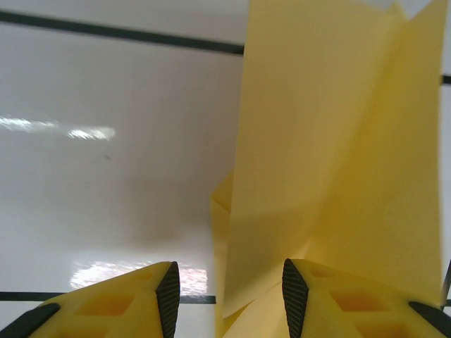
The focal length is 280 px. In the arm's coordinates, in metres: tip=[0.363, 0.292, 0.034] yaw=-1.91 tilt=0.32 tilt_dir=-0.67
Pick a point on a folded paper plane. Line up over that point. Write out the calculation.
Folded paper plane: at (317, 141)
Going straight down, the gripper lands at: (225, 249)
Gap right in the picture ≈ 0.037 m
Gap up in the picture ≈ 0.043 m
Picture right, in the arm's axes = (cos(yaw), sin(yaw)) = (cos(-1.91), sin(-1.91)) = (-0.333, -0.943)
Picture up, in the arm's axes = (-sin(yaw), cos(yaw)) = (0.943, -0.333)
Move = gap right × picture right + gap up × picture up = 0.037 × (-0.333, -0.943) + 0.043 × (0.943, -0.333) = (0.028, -0.049) m
Goal = tip + move = (0.363, 0.292) + (0.028, -0.049) = (0.391, 0.243) m
Length of the move = √(0.028² + (-0.049)²) = 0.056 m
Lined up before moving (within 0.02 m)? 0.056 ≥ 0.02, so no
